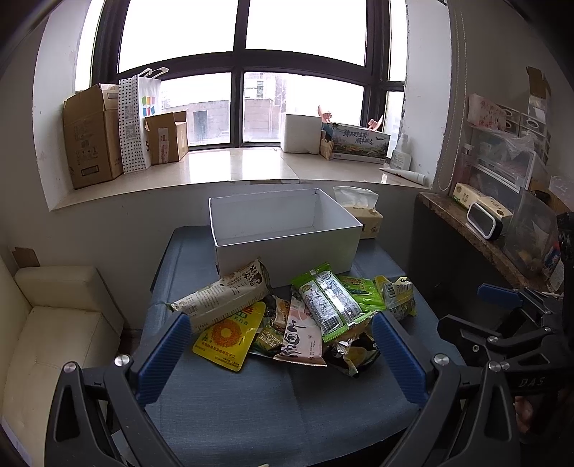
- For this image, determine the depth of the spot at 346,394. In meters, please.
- 0.263 m.
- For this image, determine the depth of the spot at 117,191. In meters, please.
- 0.527 m.
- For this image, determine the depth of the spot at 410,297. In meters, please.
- 0.357 m.
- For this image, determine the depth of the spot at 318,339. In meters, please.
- 0.294 m.
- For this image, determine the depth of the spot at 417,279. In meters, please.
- 1.025 m.
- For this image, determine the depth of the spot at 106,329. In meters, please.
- 0.621 m.
